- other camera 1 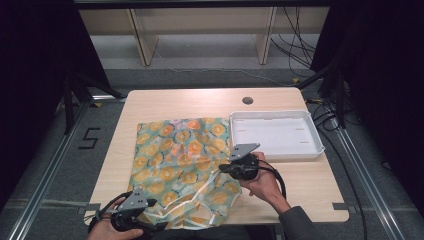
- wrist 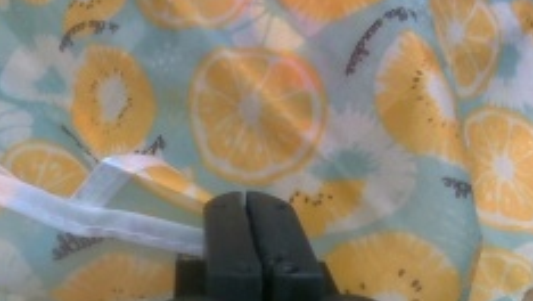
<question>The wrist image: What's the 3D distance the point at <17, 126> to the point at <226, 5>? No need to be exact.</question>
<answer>0.10 m</answer>
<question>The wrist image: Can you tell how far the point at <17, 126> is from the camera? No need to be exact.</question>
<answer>0.20 m</answer>
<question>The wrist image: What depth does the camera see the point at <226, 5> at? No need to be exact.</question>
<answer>0.19 m</answer>
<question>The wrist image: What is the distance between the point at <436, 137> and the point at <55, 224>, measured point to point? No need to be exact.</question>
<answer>0.11 m</answer>
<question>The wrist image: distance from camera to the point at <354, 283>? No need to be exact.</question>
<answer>0.14 m</answer>
